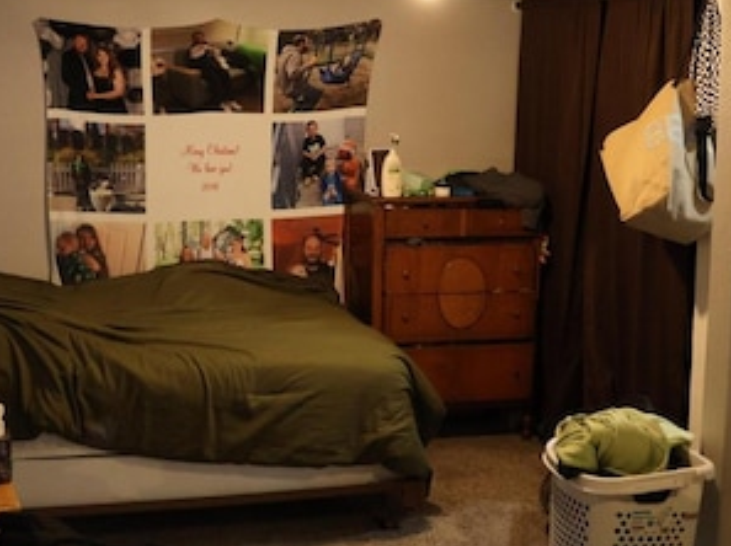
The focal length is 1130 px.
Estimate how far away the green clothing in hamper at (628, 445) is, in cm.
298.8
